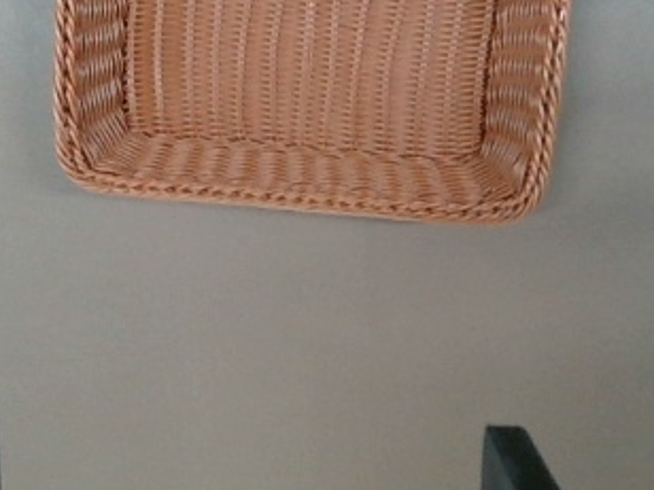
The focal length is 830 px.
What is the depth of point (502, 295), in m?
0.653
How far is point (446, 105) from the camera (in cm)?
62.6
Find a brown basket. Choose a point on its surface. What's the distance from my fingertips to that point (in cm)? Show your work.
Where the fingertips would meet: at (241, 470), depth ≈ 16.4 cm
Brown basket: at (302, 24), depth ≈ 61.8 cm
Forward = object depth - fingertip depth = 61.8 - 16.4 = 45.4 cm
Right of the fingertips ≈ 1.7 cm
Down from the fingertips ≈ -16.4 cm
Distance = √(forward² + right² + down²) = √(45.4² + 1.7² + (-16.4)²) = 48.3 cm
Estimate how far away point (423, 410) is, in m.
0.669
